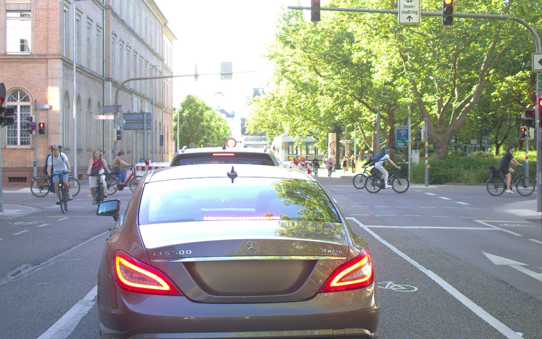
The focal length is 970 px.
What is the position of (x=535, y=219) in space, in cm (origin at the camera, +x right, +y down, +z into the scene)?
(675, 133, 2446)

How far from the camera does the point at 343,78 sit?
6795cm

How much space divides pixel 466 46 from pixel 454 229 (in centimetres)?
3581

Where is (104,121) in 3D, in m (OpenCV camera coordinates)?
(-9.21, -2.48, 53.93)

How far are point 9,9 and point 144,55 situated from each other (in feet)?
82.1

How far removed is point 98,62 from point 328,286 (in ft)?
159

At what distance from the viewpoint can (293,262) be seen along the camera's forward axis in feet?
18.8

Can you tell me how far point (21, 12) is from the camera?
147 ft

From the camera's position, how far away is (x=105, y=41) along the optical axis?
54268mm

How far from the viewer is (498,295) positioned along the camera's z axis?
10785 millimetres

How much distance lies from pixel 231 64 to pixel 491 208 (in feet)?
73.0

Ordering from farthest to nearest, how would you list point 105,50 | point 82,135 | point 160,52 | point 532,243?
1. point 160,52
2. point 105,50
3. point 82,135
4. point 532,243

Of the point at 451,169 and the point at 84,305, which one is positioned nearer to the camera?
the point at 84,305

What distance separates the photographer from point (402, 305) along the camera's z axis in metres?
9.85

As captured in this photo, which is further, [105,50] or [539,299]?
[105,50]

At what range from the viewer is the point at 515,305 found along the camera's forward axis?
1007 centimetres

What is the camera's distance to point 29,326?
29.0 feet

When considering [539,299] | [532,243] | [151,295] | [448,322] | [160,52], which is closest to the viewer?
[151,295]

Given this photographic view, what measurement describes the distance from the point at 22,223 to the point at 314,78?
5275 cm

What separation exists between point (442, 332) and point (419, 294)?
2.45m

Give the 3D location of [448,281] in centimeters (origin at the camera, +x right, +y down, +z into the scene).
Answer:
(220, 140, 1186)

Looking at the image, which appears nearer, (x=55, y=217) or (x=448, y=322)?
(x=448, y=322)

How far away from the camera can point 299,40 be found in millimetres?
69946
